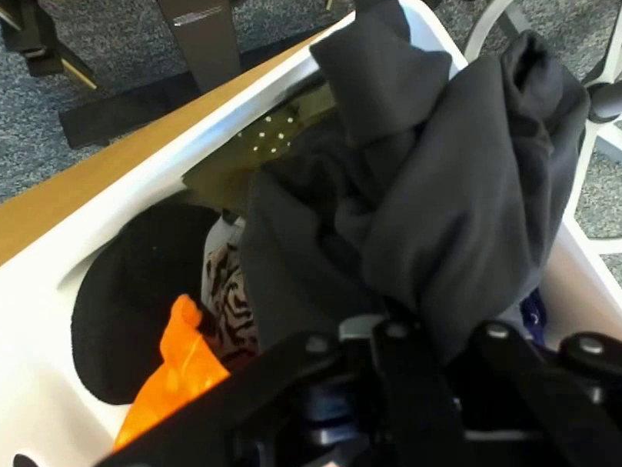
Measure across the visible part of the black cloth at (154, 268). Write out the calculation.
Actual span: about 16.0 cm
Opposite edges: (82, 382), (195, 205)
Apparent span = sqrt((195 - 82)^2 + (382 - 205)^2) = 210 px
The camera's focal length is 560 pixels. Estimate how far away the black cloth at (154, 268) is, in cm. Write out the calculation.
Distance = focal length * actual span / apparent span = 560 * 16.0 / 210 = 42.7 cm
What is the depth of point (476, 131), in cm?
13.8
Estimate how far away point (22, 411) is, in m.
0.400
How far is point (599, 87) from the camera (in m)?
0.938
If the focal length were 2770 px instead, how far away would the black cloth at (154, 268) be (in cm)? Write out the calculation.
Distance = focal length * actual span / apparent span = 2770 * 16.0 / 210 = 211.0 cm
